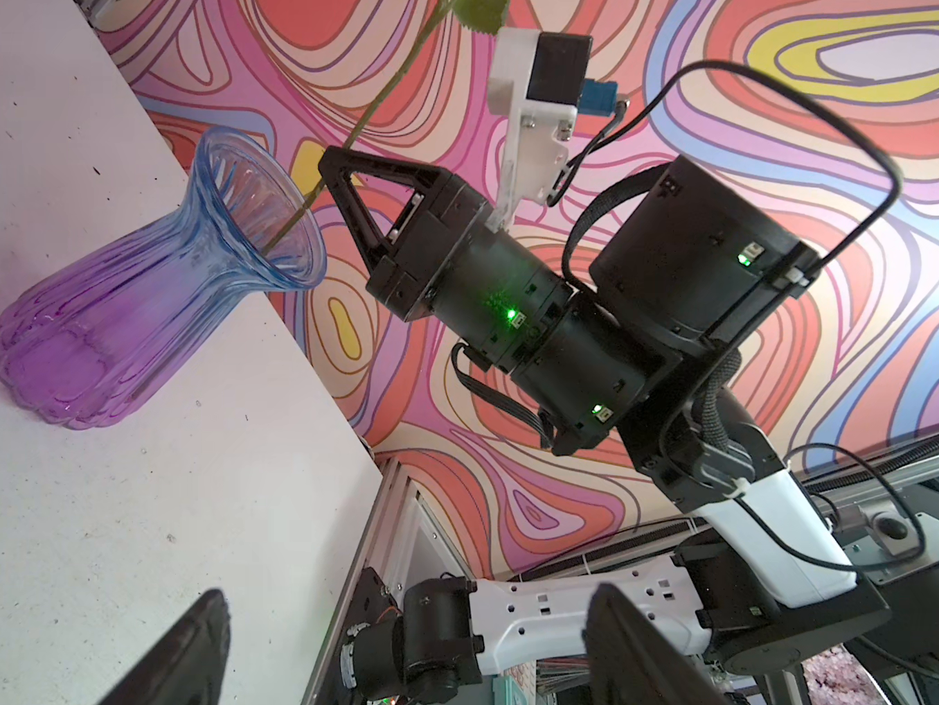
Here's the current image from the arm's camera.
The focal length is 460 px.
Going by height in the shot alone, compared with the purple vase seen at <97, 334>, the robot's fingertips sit lower.
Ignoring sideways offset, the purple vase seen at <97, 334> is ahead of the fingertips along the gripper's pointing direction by 8.2 inches.
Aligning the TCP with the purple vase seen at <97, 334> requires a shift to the left.
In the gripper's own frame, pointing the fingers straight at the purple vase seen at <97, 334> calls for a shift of 7.6 inches left and 1.4 inches down.
